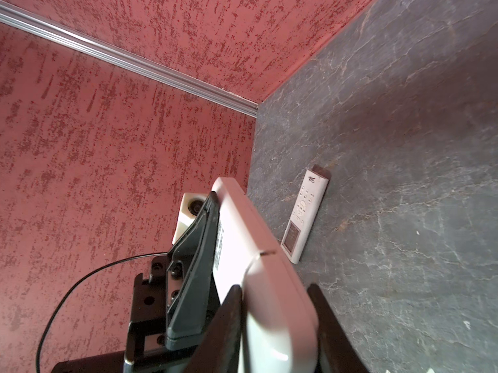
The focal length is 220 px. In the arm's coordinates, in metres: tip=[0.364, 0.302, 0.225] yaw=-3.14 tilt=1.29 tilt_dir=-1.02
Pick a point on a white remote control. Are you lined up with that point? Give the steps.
White remote control: pixel (314, 182)
Going straight down, the gripper lands at: (490, 294)
Error right in the image ≈ -0.178 m
Error up in the image ≈ 0.165 m
Image right, in the arm's axes = (cos(yaw), sin(yaw)) = (cos(-3.14), sin(-3.14)) = (-1.000, -0.002)
Image up, in the arm's axes = (-sin(yaw), cos(yaw)) = (0.002, -1.000)
Move = error right × image right + error up × image up = -0.178 × (-1.000, -0.002) + 0.165 × (0.002, -1.000) = (0.178, -0.165) m
Goal = tip + move = (0.364, 0.302) + (0.178, -0.165) = (0.542, 0.137) m
Distance to move = √(0.178² + (-0.165)²) = 0.243 m
Lined up (within 0.02 m)? 0.243 ≥ 0.02, so no
